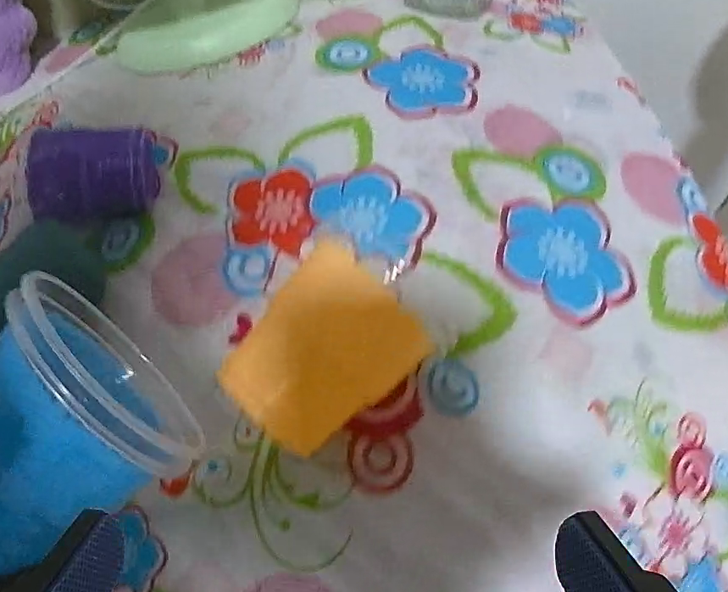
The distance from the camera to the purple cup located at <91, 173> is 26.4 cm.
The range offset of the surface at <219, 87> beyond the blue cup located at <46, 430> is 26.3 cm.
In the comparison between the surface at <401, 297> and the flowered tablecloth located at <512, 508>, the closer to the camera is the flowered tablecloth located at <512, 508>.
